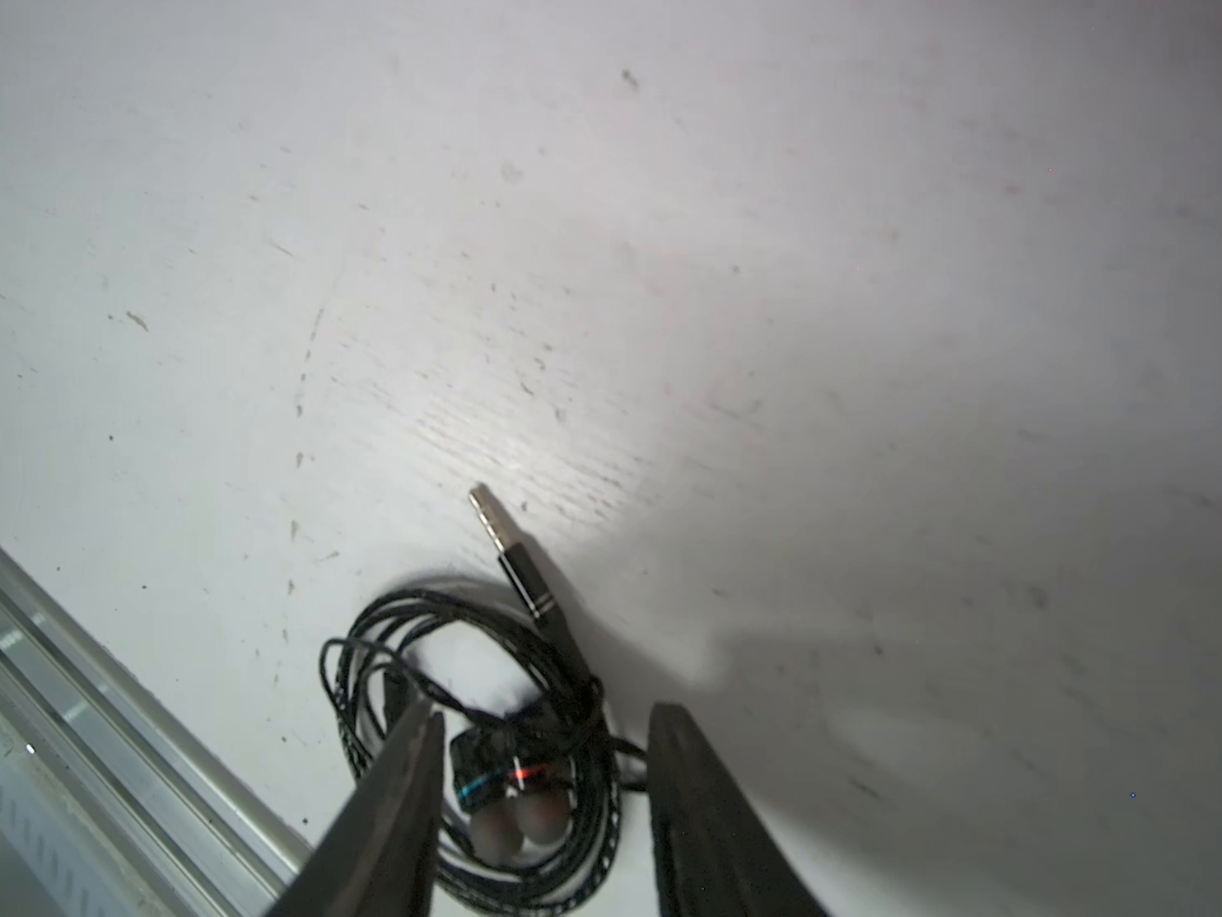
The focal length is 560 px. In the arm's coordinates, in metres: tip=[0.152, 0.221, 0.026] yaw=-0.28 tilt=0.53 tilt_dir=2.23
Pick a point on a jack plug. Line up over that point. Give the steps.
Jack plug: pixel (515, 548)
Where the gripper would land: (572, 682)
Offset right in the image: about -0.015 m
Offset up in the image: about 0.022 m
Image right, in the arm's axes = (cos(yaw), sin(yaw)) = (cos(-0.28), sin(-0.28)) = (0.961, -0.276)
Image up, in the arm's axes = (-sin(yaw), cos(yaw)) = (0.276, 0.961)
Move = offset right * image right + offset up * image up = -0.015 * (0.961, -0.276) + 0.022 * (0.276, 0.961) = (-0.008, 0.025) m
Goal = tip + move = (0.152, 0.221) + (-0.008, 0.025) = (0.144, 0.246) m
Length of the move = sqrt((-0.008)^2 + 0.025^2) = 0.026 m
Already lined up (within 0.02 m)? 0.026 >= 0.02, so no
